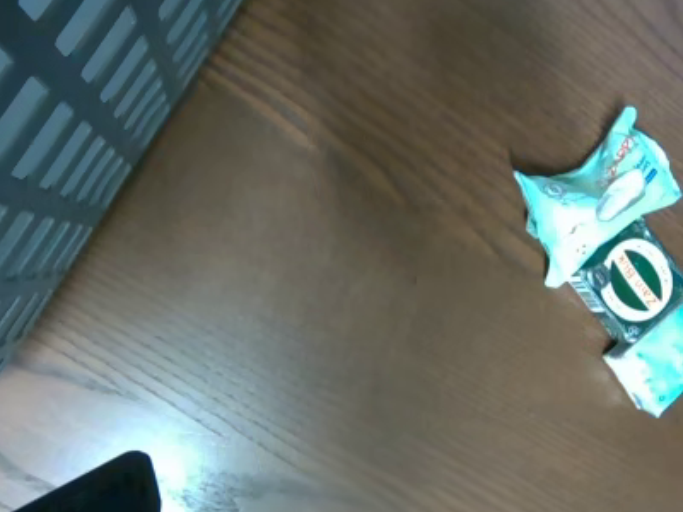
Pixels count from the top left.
Prompt: how much distance between gripper fingers and the teal packet @ [584, 202]
Roughly is fine. Reply in plain English.
Response: The Euclidean distance from the gripper fingertips to the teal packet @ [584, 202] is 29 centimetres.

